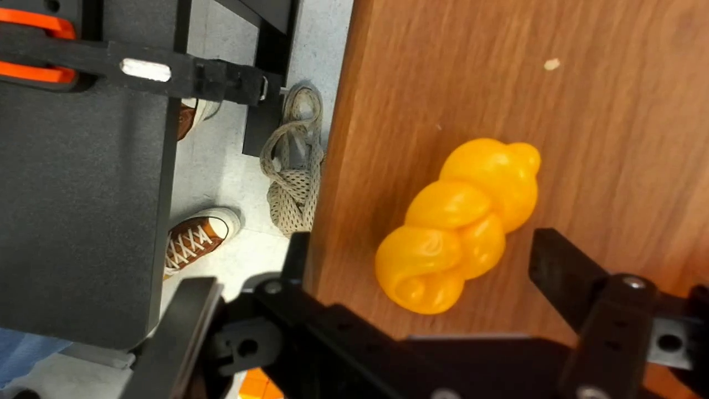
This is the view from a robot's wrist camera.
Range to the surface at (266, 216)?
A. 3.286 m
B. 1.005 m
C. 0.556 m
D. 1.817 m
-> B. 1.005 m
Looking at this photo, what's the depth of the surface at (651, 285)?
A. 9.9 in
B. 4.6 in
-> B. 4.6 in
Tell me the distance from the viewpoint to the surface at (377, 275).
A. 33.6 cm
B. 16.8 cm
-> B. 16.8 cm
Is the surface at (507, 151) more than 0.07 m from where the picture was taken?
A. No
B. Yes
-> B. Yes
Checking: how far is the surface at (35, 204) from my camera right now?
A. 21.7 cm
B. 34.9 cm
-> A. 21.7 cm
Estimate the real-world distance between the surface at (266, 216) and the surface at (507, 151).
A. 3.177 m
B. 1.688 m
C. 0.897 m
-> C. 0.897 m
